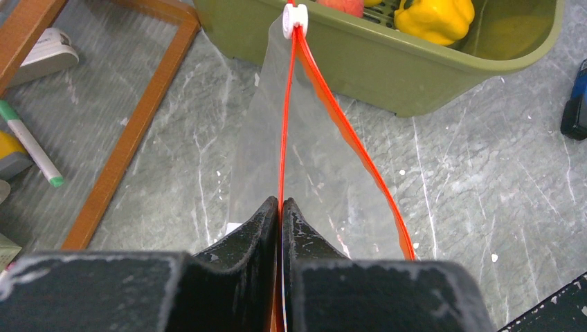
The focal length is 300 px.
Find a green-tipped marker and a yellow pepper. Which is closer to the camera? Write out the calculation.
Green-tipped marker: at (52, 174), depth ≈ 32.5 cm
Yellow pepper: at (435, 20), depth ≈ 36.2 cm
Comparison: 32.5 < 36.2
Answer: green-tipped marker
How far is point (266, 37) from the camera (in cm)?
31.9
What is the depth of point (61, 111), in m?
0.368
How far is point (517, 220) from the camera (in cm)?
39.7
